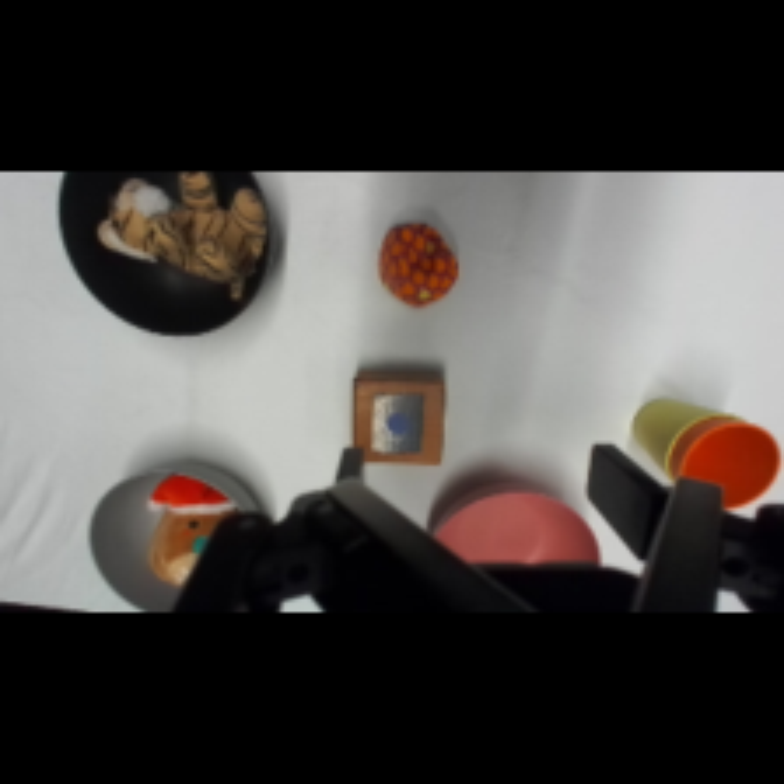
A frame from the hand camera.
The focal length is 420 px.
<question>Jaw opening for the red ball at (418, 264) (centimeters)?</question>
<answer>That'd be about 6.8 centimeters.</answer>
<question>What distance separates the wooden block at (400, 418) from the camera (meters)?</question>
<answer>Roughly 0.413 meters from the viewpoint.</answer>
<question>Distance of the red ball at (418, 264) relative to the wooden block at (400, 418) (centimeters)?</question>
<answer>Roughly 14.4 centimeters in a straight line.</answer>
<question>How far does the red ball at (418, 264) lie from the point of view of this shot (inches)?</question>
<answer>Around 14.4 inches.</answer>
